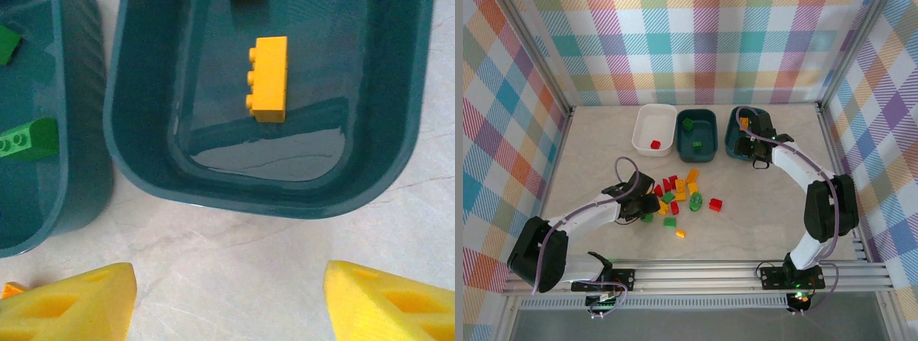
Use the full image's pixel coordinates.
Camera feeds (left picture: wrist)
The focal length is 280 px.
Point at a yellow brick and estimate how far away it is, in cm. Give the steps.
Pixel: (268, 68)
Endpoints: (264, 122), (269, 37)
Size in pixels = √((269 - 264)² + (122 - 37)²) = 85 px
True size ≈ 5.6 cm
Distance = focal length · true size / size in pixels = 280 · 5.6 / 85 = 18.4 cm
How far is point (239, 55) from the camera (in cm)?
21.5
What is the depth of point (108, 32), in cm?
24.4
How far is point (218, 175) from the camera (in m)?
0.21
